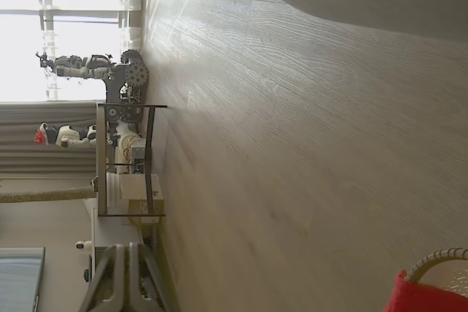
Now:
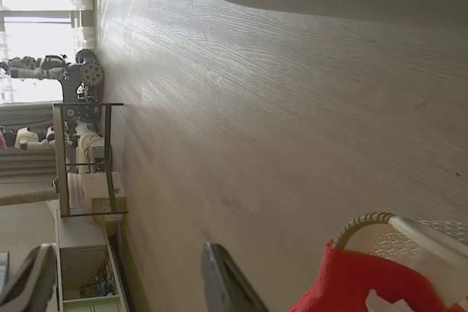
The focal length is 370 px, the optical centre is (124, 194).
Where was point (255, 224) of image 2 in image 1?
[306, 241]
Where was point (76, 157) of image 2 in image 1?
[115, 157]
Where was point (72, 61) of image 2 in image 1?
[117, 62]
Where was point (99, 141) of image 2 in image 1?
[139, 142]
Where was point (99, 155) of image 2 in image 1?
[139, 156]
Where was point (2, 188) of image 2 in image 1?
[41, 184]
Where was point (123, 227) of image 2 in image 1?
[159, 230]
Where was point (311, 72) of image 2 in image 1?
[381, 86]
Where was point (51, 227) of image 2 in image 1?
[87, 226]
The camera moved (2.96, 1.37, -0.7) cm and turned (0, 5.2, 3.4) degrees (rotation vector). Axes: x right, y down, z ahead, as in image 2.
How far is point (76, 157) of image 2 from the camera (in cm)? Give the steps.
Match in image 1: (115, 157)
Lens distortion: small
Corrected for the turn = (115, 157) rotated by (0, -5.2, -3.4) degrees = (79, 158)
Parallax in x = 79 − 76 = 3 px, too small to triangulate
Depth ≈ 309.4 cm
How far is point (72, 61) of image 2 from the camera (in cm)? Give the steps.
Match in image 1: (117, 62)
Lens distortion: small
Corrected for the turn = (117, 62) rotated by (0, -5.2, -3.4) degrees = (75, 63)
Parallax in x = 75 − 72 = 3 px, too small to triangulate
Depth ≈ 323.0 cm
